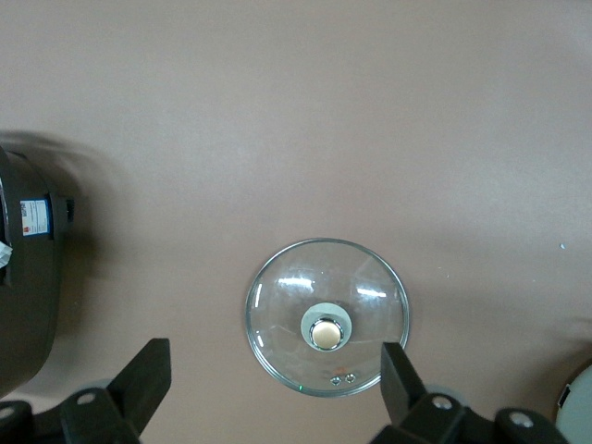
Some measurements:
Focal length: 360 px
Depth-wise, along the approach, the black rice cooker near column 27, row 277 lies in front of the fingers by 0.277 m.
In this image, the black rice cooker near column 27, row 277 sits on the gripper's left.
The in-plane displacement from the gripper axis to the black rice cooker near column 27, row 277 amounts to 0.329 m to the left and 0.027 m down.
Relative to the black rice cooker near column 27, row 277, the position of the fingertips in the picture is lower.
